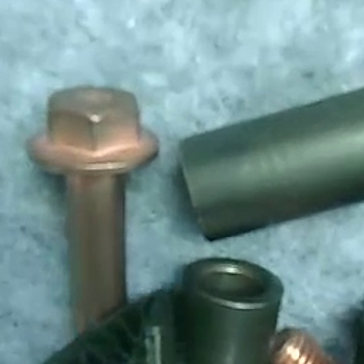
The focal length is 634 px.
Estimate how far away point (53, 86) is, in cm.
10.6
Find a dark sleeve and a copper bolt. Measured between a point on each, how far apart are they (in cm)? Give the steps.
Dark sleeve: at (215, 363), depth ≈ 10.4 cm
Copper bolt: at (92, 206), depth ≈ 10.2 cm
Offset in the image plane ≈ 3.2 cm
Depth offset = 10.4 − 10.2 = 0.2 cm
Distance = √(offset in the image plane² + depth offset²) = √(3.2² + 0.2²) = 3.2 cm
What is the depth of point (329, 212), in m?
0.113
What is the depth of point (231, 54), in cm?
10.4
